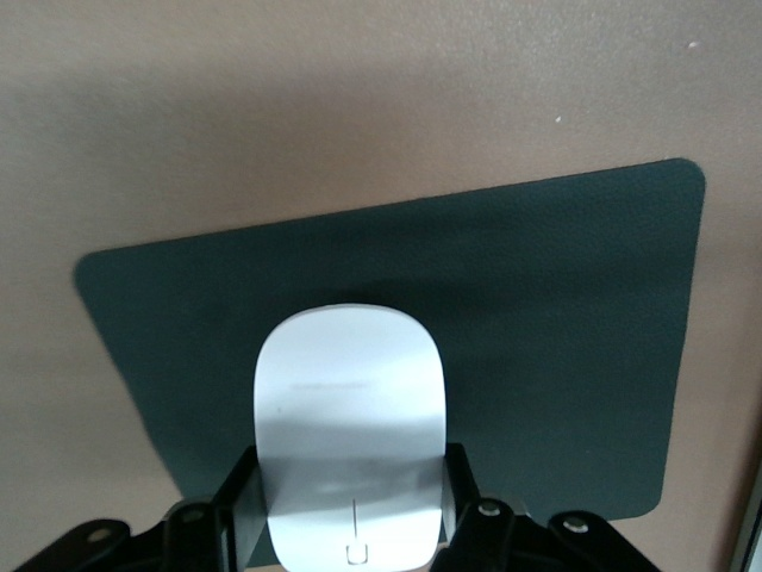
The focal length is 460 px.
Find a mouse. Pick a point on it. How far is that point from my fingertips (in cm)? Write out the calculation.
Where the fingertips would meet: pixel (355, 465), depth ~ 16.4 cm
Mouse: pixel (351, 435), depth ~ 14.7 cm
Ahead = object depth - fingertip depth = 14.7 - 16.4 = -1.7 cm
Right of the fingertips ~ 0.0 cm
Down from the fingertips ~ -1.6 cm
Total distance = sqrt(ahead**2 + right**2 + down**2) = sqrt((-1.7)**2 + 0.0**2 + (-1.6)**2) = 2.3 cm
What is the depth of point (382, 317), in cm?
14.2
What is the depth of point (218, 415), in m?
0.18
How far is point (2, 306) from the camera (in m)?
0.16
